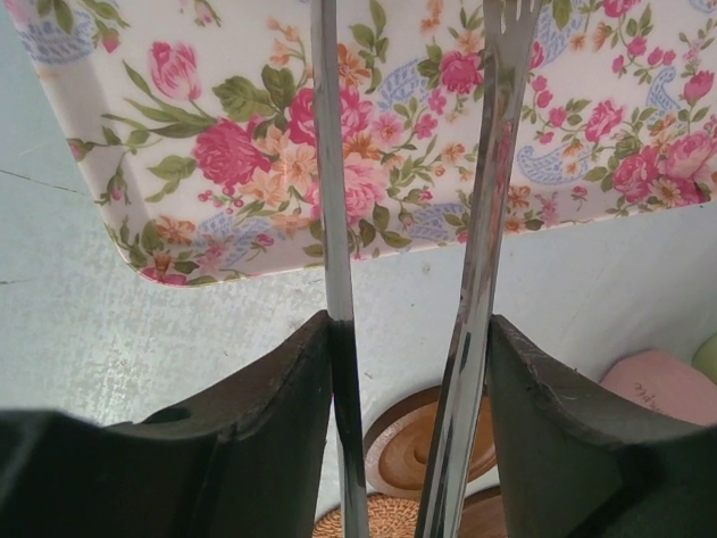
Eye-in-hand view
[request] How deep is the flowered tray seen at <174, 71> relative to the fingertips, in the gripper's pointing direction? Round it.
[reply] 7 cm.
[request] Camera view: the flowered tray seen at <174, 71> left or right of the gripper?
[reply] Left.
